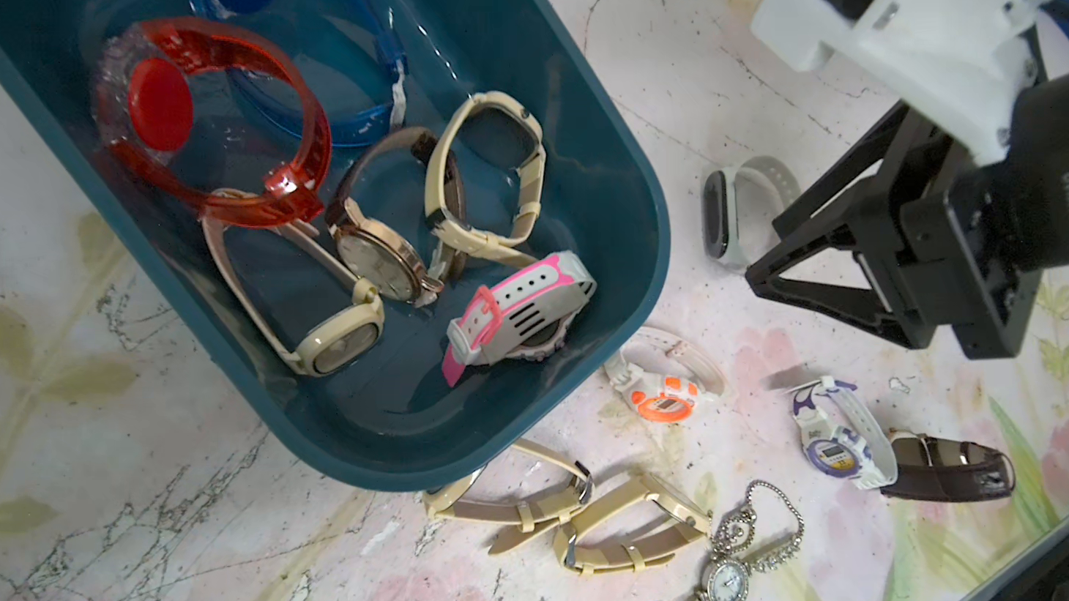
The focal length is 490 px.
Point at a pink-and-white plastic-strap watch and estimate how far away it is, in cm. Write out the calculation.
Location: (517, 318)
Opposite edges: (445, 354), (595, 283)
Apparent span = √((595 − 445)² + (354 − 283)²) = 166 px
Physical span ≈ 7.2 cm
Depth = focal length × physical span ÷ apparent span = 490 × 7.2 ÷ 166 = 21.3 cm
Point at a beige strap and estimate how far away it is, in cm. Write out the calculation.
Location: (654, 550)
Opposite edges: (573, 570), (684, 497)
Apparent span = √((684 − 573)² + (570 − 497)²) = 133 px
Physical span ≈ 5.9 cm
Depth = focal length × physical span ÷ apparent span = 490 × 5.9 ÷ 133 = 21.7 cm
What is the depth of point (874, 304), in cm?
20.5
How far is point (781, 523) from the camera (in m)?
0.279
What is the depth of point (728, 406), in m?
0.277
